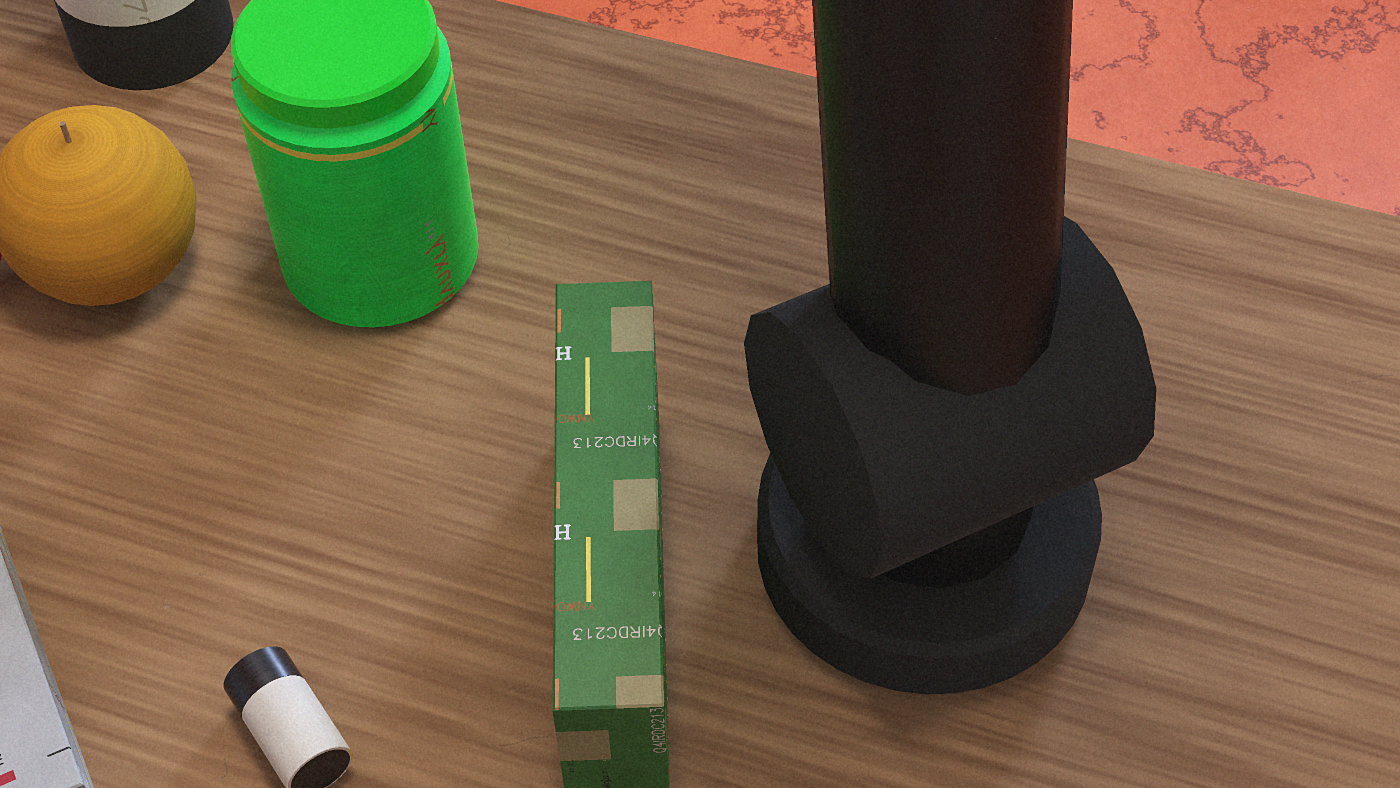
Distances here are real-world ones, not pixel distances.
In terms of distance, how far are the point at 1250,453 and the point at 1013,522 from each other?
14.3cm

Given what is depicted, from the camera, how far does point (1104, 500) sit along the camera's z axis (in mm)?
813

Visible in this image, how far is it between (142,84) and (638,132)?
0.231 metres

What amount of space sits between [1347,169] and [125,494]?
1291mm

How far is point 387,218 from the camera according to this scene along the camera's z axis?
81.1 centimetres

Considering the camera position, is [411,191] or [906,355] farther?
[411,191]

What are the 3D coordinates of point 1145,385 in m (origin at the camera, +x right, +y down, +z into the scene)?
(0.148, -0.003, 0.686)

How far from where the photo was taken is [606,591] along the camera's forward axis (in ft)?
2.253

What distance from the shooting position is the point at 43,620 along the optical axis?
0.787 m

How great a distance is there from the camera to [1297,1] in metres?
1.936

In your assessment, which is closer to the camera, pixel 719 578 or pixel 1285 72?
pixel 719 578

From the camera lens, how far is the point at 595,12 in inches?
76.41

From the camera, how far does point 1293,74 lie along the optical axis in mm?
1879

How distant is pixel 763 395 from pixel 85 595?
0.277 m

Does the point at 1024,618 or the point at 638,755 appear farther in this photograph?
the point at 1024,618

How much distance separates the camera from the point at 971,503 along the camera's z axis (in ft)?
2.231

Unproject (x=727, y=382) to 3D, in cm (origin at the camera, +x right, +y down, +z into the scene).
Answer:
(1.1, -0.5, 85.0)
